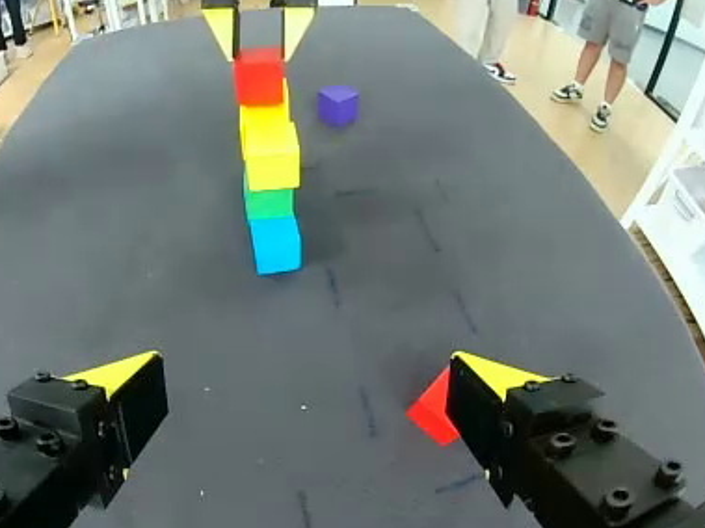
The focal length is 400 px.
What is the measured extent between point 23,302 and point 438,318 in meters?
0.310

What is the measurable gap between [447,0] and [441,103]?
12.077 feet

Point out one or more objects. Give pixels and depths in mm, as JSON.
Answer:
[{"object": "loose red cube", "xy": [434, 408], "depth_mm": 194}]

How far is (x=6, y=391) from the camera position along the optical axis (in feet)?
0.600

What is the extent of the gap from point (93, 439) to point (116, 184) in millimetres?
317

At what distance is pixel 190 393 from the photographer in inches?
8.25

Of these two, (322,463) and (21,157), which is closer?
(322,463)

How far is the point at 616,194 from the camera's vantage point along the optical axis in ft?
4.951

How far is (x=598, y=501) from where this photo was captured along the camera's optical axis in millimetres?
43

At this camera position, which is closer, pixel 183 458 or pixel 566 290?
pixel 183 458

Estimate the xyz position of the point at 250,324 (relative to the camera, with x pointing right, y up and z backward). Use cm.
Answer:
(-6.4, -3.9, -24.2)

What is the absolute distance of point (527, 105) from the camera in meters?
1.908

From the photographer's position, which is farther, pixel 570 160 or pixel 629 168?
pixel 629 168

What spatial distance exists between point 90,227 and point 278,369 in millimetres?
203

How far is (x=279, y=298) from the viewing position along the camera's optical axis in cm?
25.5

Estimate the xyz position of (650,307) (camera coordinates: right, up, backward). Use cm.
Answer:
(25.2, -4.4, -26.2)

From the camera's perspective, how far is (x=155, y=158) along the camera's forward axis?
33.4 centimetres

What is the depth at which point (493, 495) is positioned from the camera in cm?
18.4
